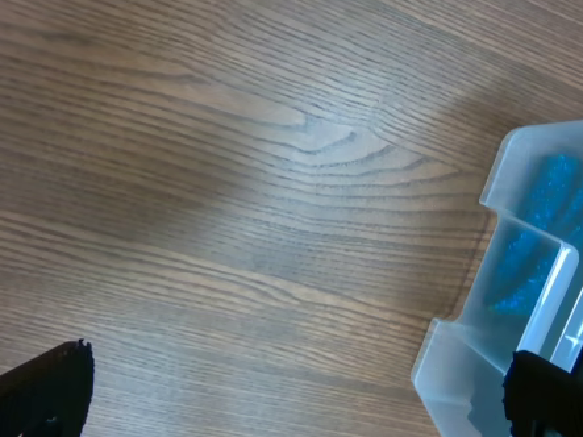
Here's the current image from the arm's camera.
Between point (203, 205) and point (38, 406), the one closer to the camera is point (38, 406).
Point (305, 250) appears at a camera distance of 32.5 centimetres.
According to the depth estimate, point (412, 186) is 32.9 centimetres from the camera.
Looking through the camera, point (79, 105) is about 27.7 centimetres away.
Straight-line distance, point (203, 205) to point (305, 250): 8.3 centimetres.
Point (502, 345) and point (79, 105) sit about 35.4 centimetres from each other.
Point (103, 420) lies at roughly 32.8 centimetres from the camera.
